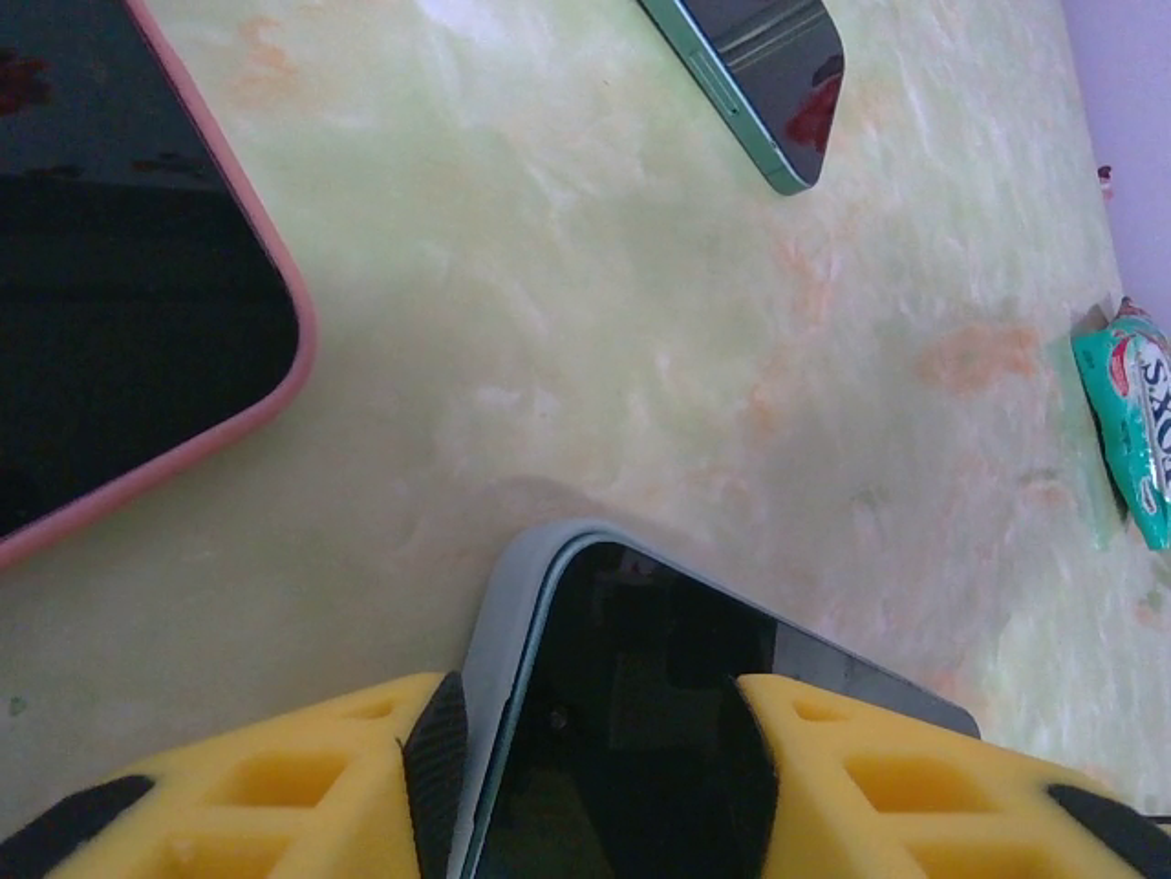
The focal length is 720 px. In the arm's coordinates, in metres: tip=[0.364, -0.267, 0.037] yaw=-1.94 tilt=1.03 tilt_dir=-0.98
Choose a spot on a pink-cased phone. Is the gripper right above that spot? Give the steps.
Pink-cased phone: pixel (108, 312)
Where the gripper would land: (551, 661)
Error right in the image ≈ -0.060 m
Error up in the image ≈ 0.035 m
Image right, in the arm's axes = (cos(yaw), sin(yaw)) = (cos(-1.94), sin(-1.94)) = (-0.361, -0.933)
Image up, in the arm's axes = (-sin(yaw), cos(yaw)) = (0.933, -0.361)
Move = error right · image right + error up · image up = -0.060 · (-0.361, -0.933) + 0.035 · (0.933, -0.361) = (0.054, 0.043) m
New position = tip + move = (0.364, -0.267) + (0.054, 0.043) = (0.418, -0.224) m
Length of the move = √(0.054² + 0.043²) = 0.069 m
Lined up (within 0.02 m)? 0.069 ≥ 0.02, so no
